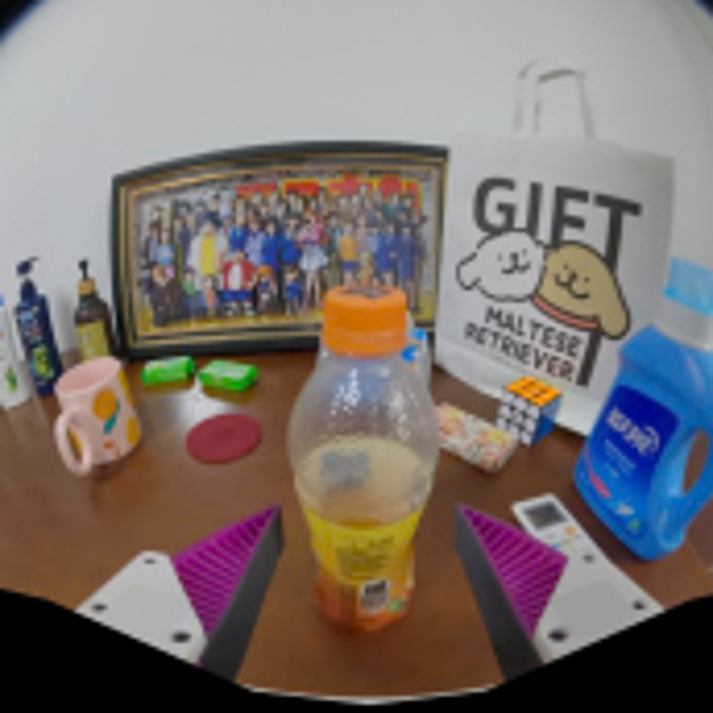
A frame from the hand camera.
distance the pink mug located at (97, 416) to the red lid located at (230, 437):
16 cm.
the pink mug located at (97, 416) distance from viewpoint:
31 cm.
dist the blue detergent bottle located at (665, 429) to point (304, 122):
68 cm.
measured depth of the red lid located at (230, 437):
39 cm.
closer to viewer the blue detergent bottle located at (665, 429) vs point (594, 159):
The blue detergent bottle located at (665, 429).
depth at point (184, 545):
25 cm.
point (130, 387) z-depth:
50 cm.
